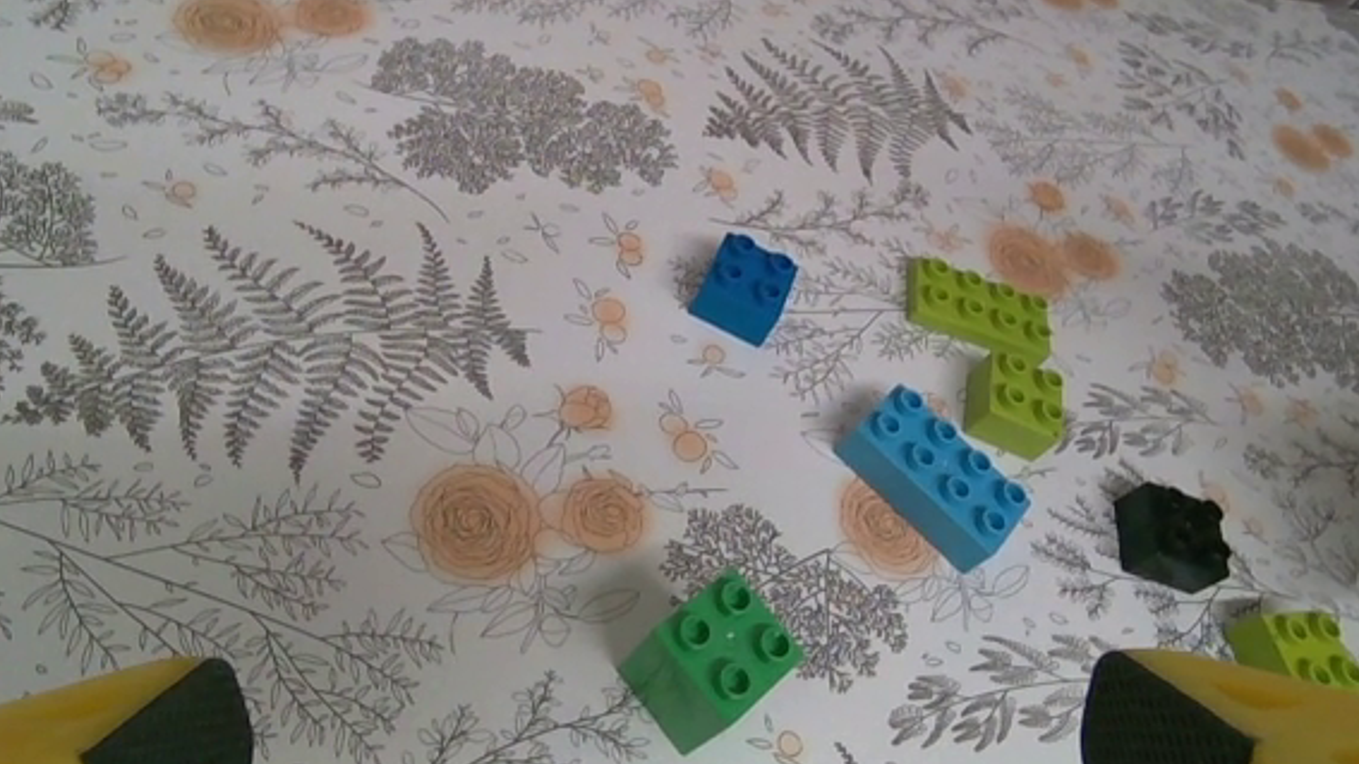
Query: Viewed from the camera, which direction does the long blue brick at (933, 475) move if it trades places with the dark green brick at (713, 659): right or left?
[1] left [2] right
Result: 1
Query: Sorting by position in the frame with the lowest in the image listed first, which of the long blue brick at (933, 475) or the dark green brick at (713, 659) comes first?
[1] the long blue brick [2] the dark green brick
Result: 2
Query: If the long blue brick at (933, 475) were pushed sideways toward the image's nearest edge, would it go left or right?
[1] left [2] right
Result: 2
